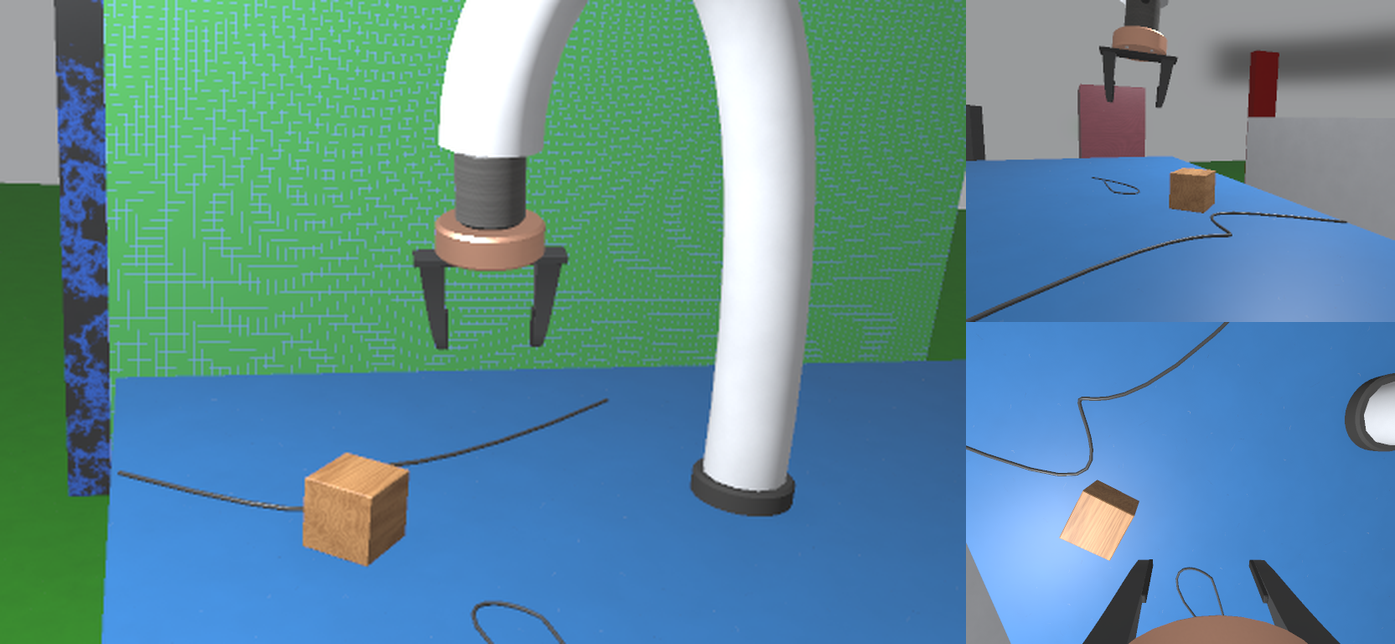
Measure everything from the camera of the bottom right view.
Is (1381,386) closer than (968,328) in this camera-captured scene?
No

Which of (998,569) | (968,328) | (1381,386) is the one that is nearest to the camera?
(968,328)

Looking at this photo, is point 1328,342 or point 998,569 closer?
point 1328,342

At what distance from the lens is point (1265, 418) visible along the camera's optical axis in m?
0.30

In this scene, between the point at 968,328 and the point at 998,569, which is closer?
the point at 968,328

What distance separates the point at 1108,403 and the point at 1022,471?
0.13 meters

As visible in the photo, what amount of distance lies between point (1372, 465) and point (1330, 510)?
77 mm

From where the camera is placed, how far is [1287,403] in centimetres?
29.6

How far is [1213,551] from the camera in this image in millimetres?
329

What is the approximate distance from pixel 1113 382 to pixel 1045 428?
95mm

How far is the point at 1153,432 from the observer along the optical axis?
29.2 cm

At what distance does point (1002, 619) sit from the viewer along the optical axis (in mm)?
327

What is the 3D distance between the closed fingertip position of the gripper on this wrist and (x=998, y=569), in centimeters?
29.5

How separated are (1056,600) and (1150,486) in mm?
199

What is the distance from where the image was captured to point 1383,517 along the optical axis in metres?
0.34

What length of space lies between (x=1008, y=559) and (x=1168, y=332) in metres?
0.34

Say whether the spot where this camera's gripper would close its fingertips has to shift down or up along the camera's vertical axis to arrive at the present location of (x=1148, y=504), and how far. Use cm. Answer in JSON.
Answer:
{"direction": "up", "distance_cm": 2.4}

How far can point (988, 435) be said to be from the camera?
0.915ft

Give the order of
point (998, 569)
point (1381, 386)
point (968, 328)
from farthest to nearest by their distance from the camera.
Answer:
point (998, 569)
point (1381, 386)
point (968, 328)

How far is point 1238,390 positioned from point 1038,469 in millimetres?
252

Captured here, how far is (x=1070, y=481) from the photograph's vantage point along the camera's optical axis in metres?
0.30

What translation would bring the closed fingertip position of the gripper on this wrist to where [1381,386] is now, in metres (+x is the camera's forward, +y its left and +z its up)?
(0.124, -0.216, 0.161)

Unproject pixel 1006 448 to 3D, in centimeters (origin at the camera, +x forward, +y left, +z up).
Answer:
(28.3, 20.0, 4.0)

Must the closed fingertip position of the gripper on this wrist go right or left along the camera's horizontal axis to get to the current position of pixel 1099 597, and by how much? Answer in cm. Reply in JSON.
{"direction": "left", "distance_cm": 12.2}

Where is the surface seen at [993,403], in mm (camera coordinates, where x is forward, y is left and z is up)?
(273, 208, 89)

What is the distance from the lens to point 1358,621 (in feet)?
1.21

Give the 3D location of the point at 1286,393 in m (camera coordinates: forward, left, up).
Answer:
(0.294, -0.127, 0.107)
